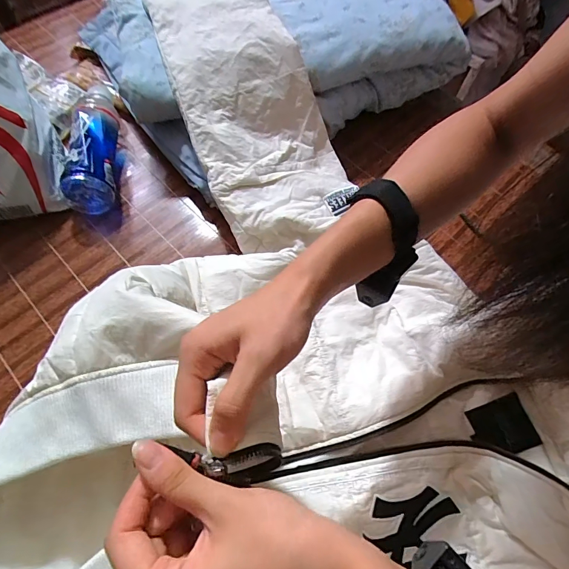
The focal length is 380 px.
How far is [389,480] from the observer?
40.2 cm

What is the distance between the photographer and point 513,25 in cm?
85.1

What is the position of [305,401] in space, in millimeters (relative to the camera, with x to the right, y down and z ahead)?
(24, 131, 431)

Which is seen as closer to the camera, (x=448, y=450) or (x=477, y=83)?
(x=448, y=450)

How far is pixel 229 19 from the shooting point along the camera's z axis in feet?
1.720

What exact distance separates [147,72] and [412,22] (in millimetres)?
374

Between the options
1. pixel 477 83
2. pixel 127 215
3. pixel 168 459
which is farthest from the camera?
pixel 477 83

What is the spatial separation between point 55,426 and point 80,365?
0.199 ft

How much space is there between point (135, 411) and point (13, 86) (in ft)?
1.612

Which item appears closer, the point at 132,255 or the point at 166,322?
the point at 166,322

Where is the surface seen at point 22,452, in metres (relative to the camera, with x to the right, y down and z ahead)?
(-0.234, 0.150, 0.342)

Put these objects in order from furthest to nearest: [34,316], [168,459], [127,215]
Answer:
[127,215]
[34,316]
[168,459]

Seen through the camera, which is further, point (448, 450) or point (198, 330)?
point (448, 450)

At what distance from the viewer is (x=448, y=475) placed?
0.399m

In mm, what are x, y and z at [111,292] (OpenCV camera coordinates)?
(-159, 7, 352)

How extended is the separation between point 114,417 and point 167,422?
0.050 m

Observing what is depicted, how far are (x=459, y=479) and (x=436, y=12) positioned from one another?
0.615 m

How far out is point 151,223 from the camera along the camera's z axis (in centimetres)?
55.7

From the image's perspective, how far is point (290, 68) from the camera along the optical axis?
49.9cm

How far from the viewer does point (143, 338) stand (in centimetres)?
34.0

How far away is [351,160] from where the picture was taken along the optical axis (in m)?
0.593

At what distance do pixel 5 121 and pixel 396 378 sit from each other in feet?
1.854

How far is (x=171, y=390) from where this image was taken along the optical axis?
0.332 metres
